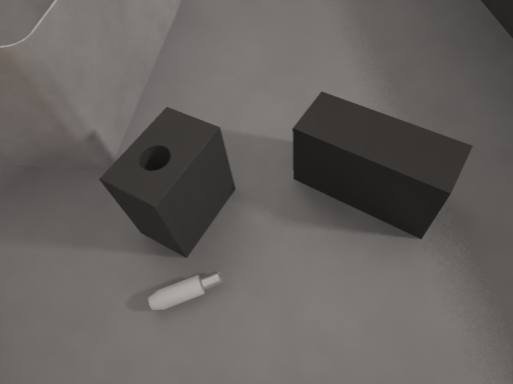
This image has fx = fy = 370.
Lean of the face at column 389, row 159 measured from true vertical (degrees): 90 degrees
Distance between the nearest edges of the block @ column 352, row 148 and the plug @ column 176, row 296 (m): 0.094 metres
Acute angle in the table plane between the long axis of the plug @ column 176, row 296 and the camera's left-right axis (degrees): 20 degrees
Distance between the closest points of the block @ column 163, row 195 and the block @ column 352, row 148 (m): 0.046 metres
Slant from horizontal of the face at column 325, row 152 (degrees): 90 degrees
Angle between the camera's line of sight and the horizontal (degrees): 57 degrees
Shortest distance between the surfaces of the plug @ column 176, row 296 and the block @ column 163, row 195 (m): 0.018 metres
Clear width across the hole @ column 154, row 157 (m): 0.019 metres
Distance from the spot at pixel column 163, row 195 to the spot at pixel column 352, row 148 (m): 0.116 metres
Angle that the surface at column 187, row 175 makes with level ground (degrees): 89 degrees
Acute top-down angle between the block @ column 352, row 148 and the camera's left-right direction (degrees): 34 degrees
